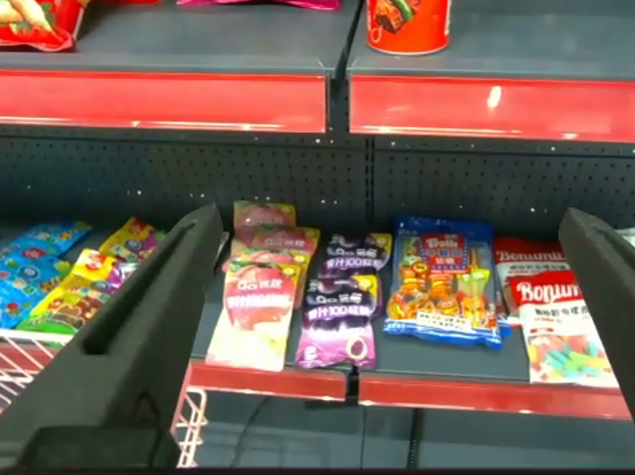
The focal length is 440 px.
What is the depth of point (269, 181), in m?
0.729
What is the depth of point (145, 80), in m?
0.319
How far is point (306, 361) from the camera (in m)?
0.583
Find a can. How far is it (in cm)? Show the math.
Position in the image: (407, 15)
Edges: (367, 24), (448, 24)
Span in pixels = 448 - 367 = 81 px
Real span: about 6.1 cm
Depth = focal length * real span / span in pixels = 440 * 6.1 / 81 = 33.1 cm
